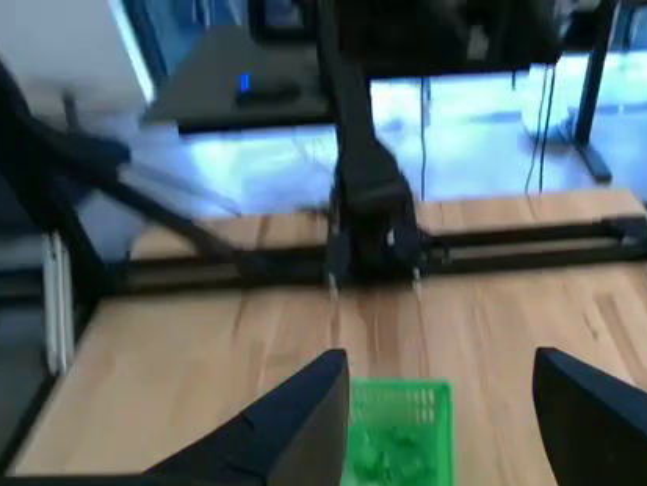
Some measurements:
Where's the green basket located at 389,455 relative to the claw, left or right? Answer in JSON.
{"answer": "left"}

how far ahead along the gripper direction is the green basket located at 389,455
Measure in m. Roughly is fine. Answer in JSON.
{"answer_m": 0.29}

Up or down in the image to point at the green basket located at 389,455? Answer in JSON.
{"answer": "down"}

